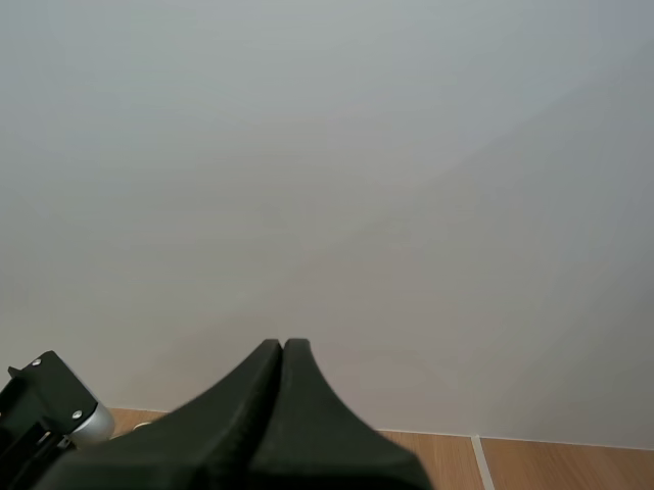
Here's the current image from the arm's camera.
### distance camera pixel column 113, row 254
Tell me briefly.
I'd estimate 47.1 cm.

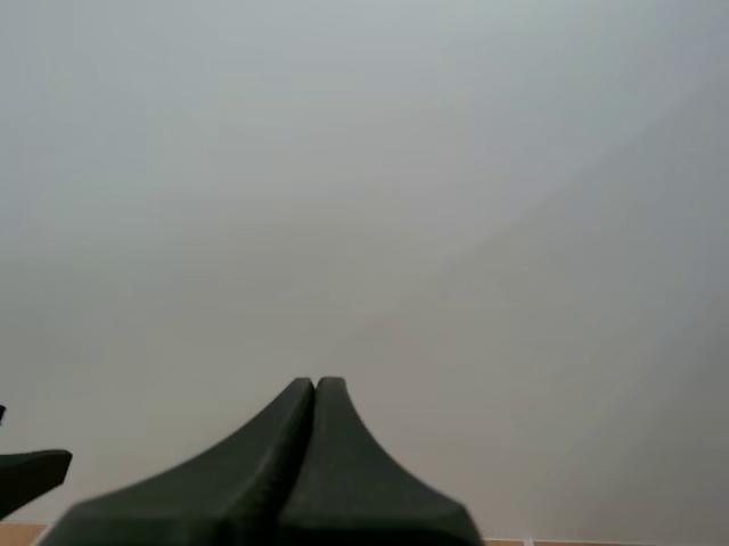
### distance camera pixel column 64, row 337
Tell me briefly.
I'd estimate 47.2 cm.

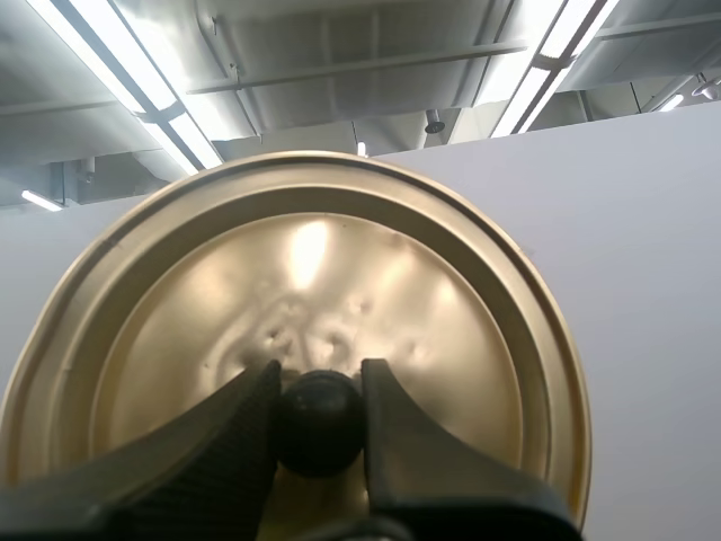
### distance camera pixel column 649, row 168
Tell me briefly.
I'd estimate 45.3 cm.

